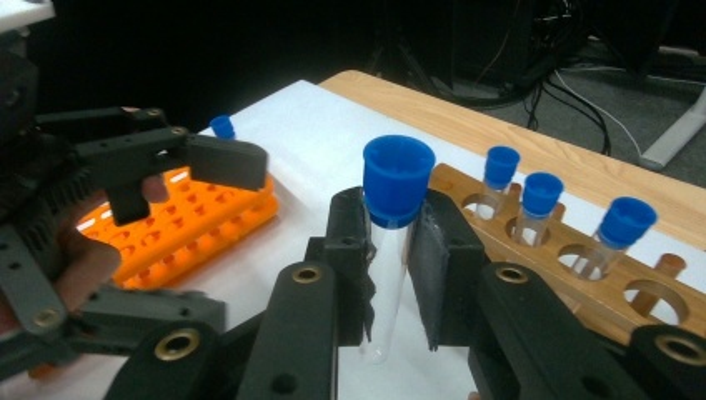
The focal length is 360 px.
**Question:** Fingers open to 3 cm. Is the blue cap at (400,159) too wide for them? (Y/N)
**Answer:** N

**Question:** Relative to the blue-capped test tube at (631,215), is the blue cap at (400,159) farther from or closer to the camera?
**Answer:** Closer

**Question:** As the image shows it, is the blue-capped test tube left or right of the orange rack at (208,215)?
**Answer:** Right

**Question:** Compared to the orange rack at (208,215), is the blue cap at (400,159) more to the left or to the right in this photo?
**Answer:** Right

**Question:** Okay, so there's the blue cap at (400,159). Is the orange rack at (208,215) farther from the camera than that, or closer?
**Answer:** Farther

